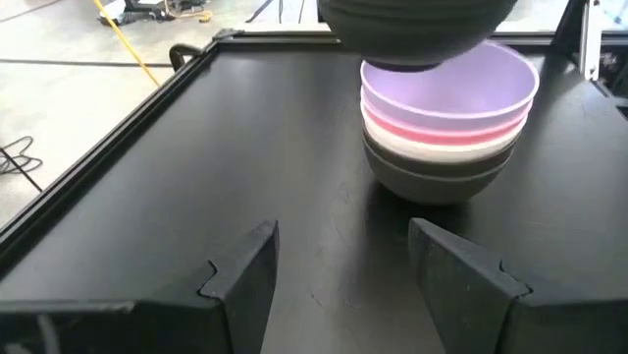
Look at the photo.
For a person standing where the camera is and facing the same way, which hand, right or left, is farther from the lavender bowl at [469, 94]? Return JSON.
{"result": "left"}

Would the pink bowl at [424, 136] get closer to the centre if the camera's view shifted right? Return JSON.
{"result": "yes"}

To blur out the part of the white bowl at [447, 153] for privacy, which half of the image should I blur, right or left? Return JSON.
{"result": "right"}

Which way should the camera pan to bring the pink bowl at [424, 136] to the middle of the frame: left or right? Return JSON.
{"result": "right"}

